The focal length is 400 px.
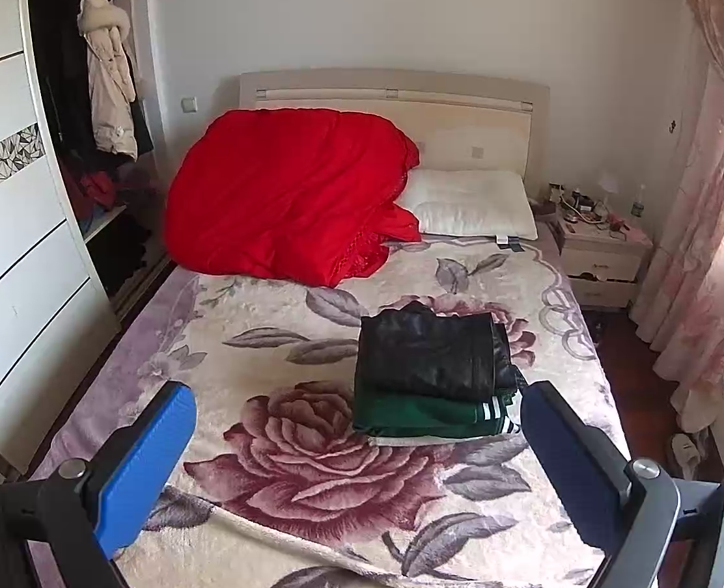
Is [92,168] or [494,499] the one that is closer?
[494,499]

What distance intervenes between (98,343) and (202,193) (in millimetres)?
956

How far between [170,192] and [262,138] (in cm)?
41.9

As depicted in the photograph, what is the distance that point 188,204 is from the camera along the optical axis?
135.1 centimetres

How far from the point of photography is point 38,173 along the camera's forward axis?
1111 millimetres

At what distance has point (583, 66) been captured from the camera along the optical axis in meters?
1.442

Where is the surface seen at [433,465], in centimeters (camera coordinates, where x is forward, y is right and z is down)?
(71.4, 13.9, 33.1)

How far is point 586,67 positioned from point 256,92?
1.607 m

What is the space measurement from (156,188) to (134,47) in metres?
0.865

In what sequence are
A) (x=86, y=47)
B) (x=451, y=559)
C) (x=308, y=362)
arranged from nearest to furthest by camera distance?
(x=451, y=559) < (x=308, y=362) < (x=86, y=47)

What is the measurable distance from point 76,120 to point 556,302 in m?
2.253

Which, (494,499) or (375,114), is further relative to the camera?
(375,114)

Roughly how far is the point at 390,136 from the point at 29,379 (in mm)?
1789

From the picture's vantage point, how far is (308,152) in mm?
1397

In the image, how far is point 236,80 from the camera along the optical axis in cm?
175.7

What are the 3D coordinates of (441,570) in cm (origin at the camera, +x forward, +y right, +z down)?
(53.6, 13.3, 45.9)

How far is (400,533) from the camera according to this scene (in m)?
0.598

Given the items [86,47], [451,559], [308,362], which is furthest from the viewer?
[86,47]

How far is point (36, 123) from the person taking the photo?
3.329ft

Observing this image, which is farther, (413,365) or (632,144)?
(632,144)

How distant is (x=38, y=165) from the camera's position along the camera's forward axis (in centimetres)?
109.5

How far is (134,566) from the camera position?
1.698ft

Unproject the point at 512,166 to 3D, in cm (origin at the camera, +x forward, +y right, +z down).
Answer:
(173.2, 71.4, -59.0)
